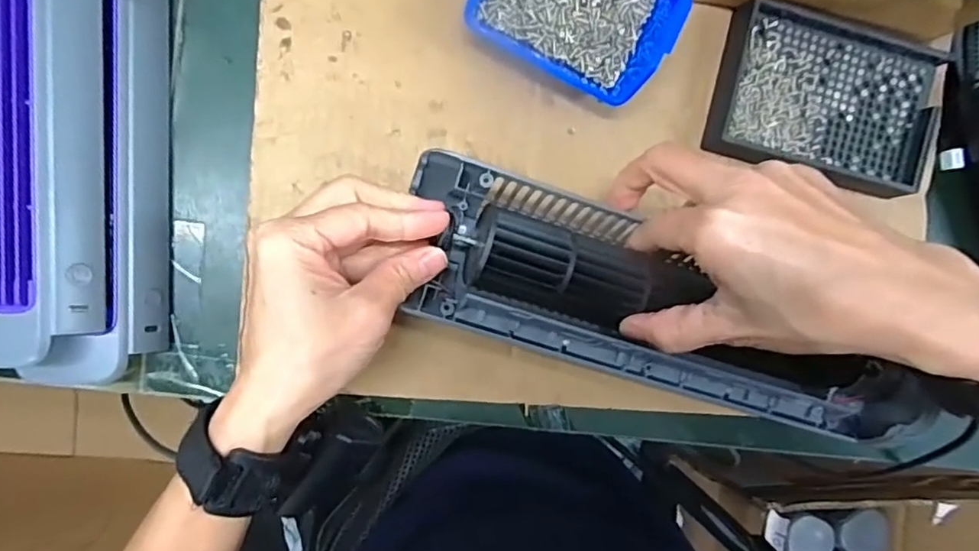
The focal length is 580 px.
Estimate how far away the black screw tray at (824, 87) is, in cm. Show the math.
Edge pixels: (718, 69), (936, 129)
Physical size ≈ 14.3 cm
Size in pixels = √((936 - 718)² + (129 - 69)²) = 226 px
Depth = focal length · physical size / size in pixels = 580 · 14.3 / 226 = 36.7 cm
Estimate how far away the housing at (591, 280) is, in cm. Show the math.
Edge pixels: (440, 245), (922, 388)
Physical size ≈ 27.9 cm
Size in pixels = √((922 - 440)² + (388 - 245)²) = 503 px
Depth = focal length · physical size / size in pixels = 580 · 27.9 / 503 = 32.2 cm
